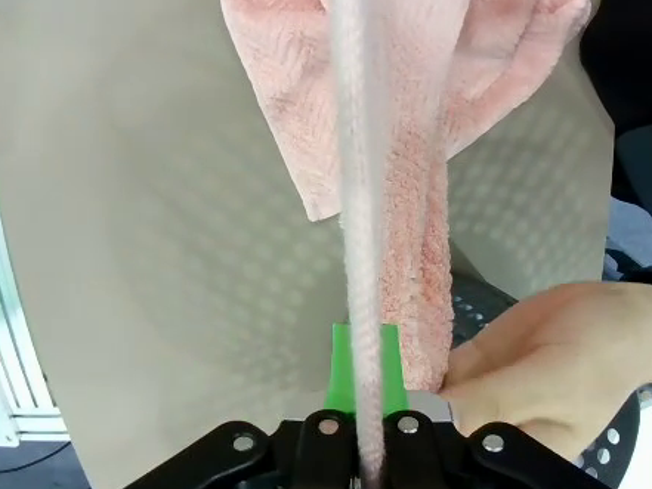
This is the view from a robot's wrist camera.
Work out how far the surface at <562, 70> is from the camera's viewpoint. Report lengths in cm. Reply in plain English. Approximately 45.9 cm.
How far off is the surface at <306, 402> from whoever took this picture? Report lengths in cm. Reply in plain English. It's about 52.8 cm away.
Determine whether the surface at <104, 461> is positioned at a distance of less than 120 cm from the camera. Yes
What's the distance to the surface at <9, 300> from the camera position? Report lengths in cm. Reply in plain English. 59.8 cm or so.
How much distance lies between the surface at <207, 123> and the surface at <562, 70>, point to point? Report lengths in cm. Reply in plain English. Just about 33.3 cm.
Report the point-to-point distance between the surface at <9, 300> and the surface at <198, 290>. Report lengths in cm. Reply in plain English. Roughly 31.6 cm.
At what distance from the camera does the surface at <207, 123> appear? Report lengths in cm. Reply in plain English. Depth: 42.6 cm.
